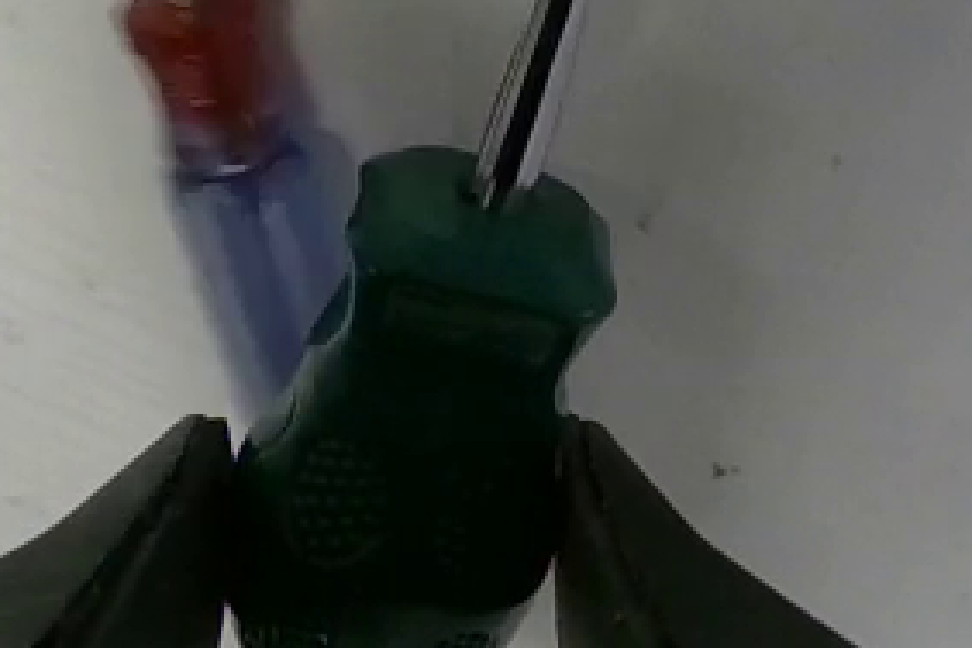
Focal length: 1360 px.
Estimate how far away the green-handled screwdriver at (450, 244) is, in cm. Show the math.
Actual size ≈ 2.4 cm
Endpoints: (358, 204), (608, 312)
Size in the image = sqrt((608 - 358)^2 + (312 - 204)^2) = 272 px
Distance = focal length * actual size / size in the image = 1360 * 2.4 / 272 = 12.0 cm
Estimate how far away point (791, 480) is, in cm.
17.5
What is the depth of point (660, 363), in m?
0.165
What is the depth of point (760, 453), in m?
0.173
